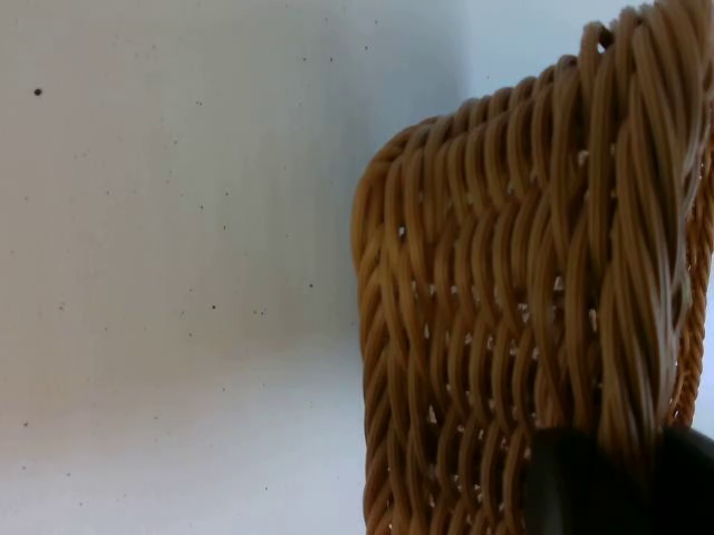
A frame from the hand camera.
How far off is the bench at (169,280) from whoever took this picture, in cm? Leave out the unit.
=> 27.0
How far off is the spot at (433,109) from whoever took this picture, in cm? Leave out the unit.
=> 38.8
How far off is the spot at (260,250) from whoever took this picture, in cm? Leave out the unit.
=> 30.2
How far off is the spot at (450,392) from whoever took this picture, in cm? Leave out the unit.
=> 15.8
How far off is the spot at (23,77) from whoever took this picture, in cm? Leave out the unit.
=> 22.9
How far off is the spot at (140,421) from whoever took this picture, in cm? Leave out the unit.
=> 26.4
